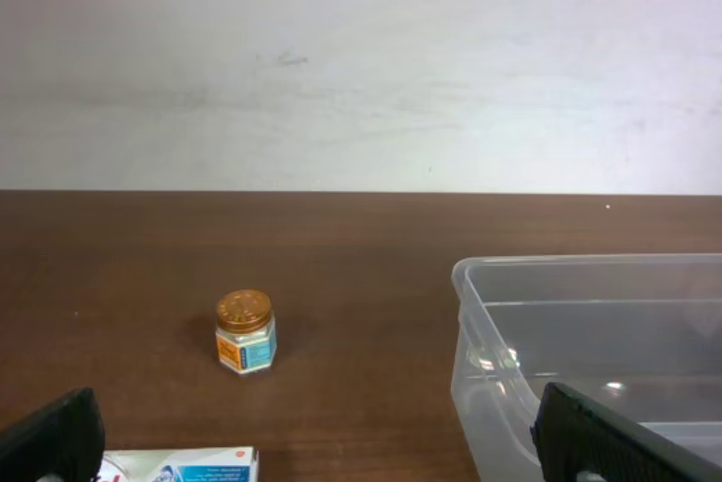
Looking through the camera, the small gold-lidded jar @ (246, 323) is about 31.8 centimeters away.
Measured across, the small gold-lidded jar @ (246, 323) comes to 4.1 centimeters.
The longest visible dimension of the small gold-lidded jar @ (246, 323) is 6.1 centimeters.
